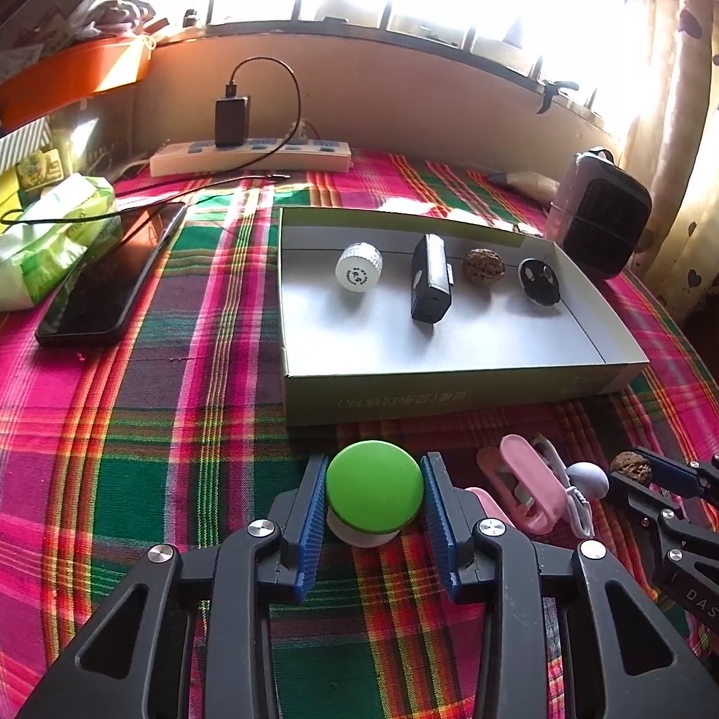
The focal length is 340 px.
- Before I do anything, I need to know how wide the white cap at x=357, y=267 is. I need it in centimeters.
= 2.7
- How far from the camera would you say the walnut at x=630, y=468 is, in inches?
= 5.7
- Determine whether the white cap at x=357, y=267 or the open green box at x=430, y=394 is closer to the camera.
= open green box
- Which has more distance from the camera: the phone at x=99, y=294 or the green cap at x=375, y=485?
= phone
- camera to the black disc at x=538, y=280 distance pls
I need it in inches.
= 9.7
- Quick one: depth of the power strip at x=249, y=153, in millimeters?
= 316
